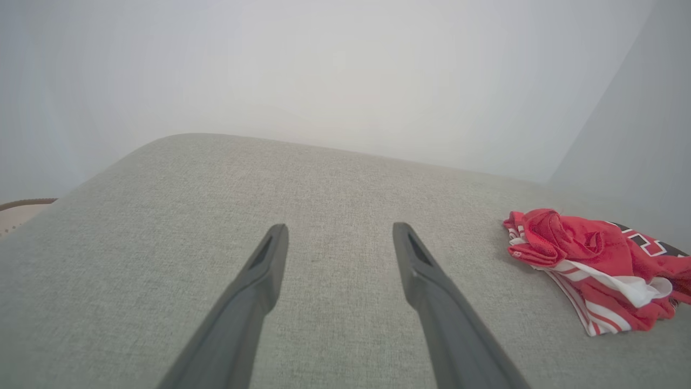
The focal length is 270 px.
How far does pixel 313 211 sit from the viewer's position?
30.9 centimetres

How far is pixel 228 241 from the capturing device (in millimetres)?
256

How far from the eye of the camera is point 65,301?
0.623ft

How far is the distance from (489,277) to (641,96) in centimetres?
82.1

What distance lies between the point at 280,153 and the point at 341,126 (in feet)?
0.921

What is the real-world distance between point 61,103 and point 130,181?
1.960 feet

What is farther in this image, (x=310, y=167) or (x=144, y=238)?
(x=310, y=167)

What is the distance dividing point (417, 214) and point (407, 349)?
16.5cm

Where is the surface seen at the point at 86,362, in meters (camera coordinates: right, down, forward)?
(-0.168, 0.115, 0.160)

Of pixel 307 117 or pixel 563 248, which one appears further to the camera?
pixel 307 117

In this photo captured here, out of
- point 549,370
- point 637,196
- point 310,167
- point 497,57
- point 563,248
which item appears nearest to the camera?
point 549,370

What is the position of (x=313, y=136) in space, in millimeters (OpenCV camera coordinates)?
(-84, -128, 706)

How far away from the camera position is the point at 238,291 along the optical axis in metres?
0.074

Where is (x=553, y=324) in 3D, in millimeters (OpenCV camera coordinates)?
(188, 127, 232)

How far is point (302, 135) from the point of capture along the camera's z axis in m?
0.703

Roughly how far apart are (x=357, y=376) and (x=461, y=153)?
67.6cm

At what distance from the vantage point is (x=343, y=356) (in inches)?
7.49

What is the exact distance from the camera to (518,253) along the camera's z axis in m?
0.271

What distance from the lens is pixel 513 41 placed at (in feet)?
1.952

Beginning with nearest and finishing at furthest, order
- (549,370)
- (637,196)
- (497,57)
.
(549,370)
(497,57)
(637,196)

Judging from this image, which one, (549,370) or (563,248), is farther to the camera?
(563,248)

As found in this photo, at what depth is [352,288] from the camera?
0.763ft

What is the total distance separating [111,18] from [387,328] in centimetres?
81.0
